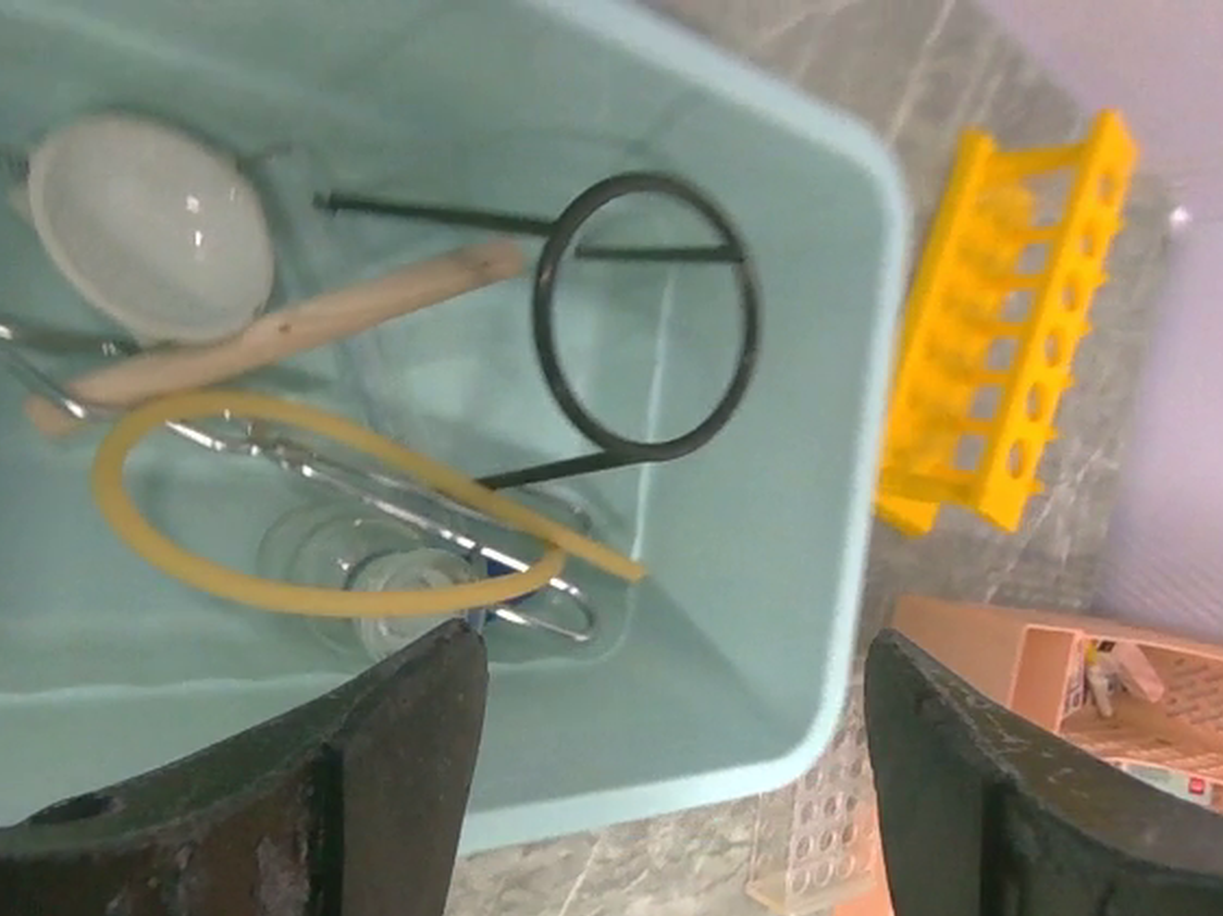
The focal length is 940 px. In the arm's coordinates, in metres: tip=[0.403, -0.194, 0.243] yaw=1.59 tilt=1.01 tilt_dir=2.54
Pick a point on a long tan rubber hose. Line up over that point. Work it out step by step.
Long tan rubber hose: pixel (262, 592)
Spot straight below the gripper: (234, 508)
Offset right in the picture ≈ -0.018 m (measured parallel to the ground, though from here the point appears right of the landing spot)
Offset up in the picture ≈ -0.013 m
Picture right, in the arm's axes = (cos(yaw), sin(yaw)) = (cos(1.59), sin(1.59)) = (-0.019, 1.000)
Picture up, in the arm's axes = (-sin(yaw), cos(yaw)) = (-1.000, -0.019)
Move = offset right * picture right + offset up * picture up = -0.018 * (-0.019, 1.000) + (-0.013) * (-1.000, -0.019) = (0.013, -0.018) m
Goal = tip + move = (0.403, -0.194) + (0.013, -0.018) = (0.416, -0.212) m
Distance to move = sqrt(0.013^2 + (-0.018)^2) = 0.022 m
Lined up before moving (within 0.02 m)? 0.022 >= 0.02, so no
